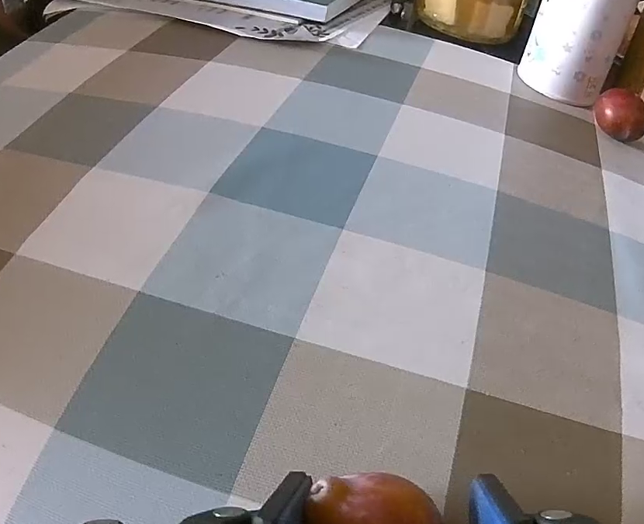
What's the camera depth reading for the surface at (154, 321), in m?
0.207 m.
Find the distance between the surface at (37, 172) and the camera. Answer in m.
0.267 m.
Check which of the surface at (191, 324) and the surface at (395, 32) is farther from the camera.
The surface at (395, 32).
When you look at this picture and think about how far things are from the camera, which would you say is nearer, the surface at (445, 171) or the surface at (292, 357)?
The surface at (292, 357).
I'm checking: the surface at (218, 460) further than 0.08 m from the camera? Write 1 for yes and 0 for no.
1
I want to know how far the surface at (37, 172) is from the surface at (218, 460). Answer in m.
0.183 m.
